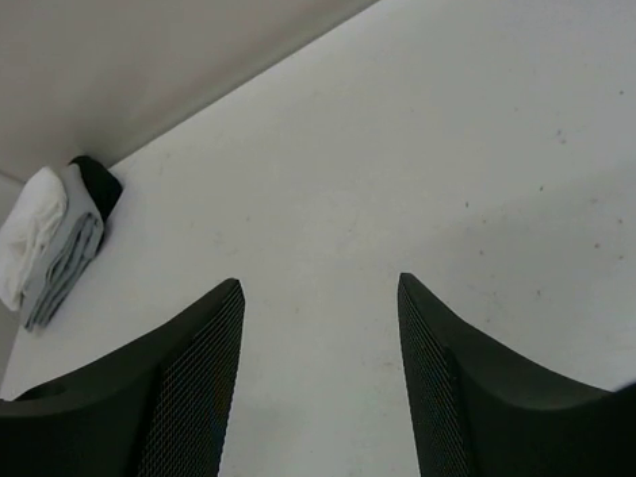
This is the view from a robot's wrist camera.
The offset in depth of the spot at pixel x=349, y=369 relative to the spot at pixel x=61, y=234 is -11.9 inches.
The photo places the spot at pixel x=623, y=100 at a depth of 13.0 inches.
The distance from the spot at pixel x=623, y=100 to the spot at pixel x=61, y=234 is 25.2 inches.
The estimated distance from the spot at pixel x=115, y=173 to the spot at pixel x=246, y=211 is 12.9 inches.
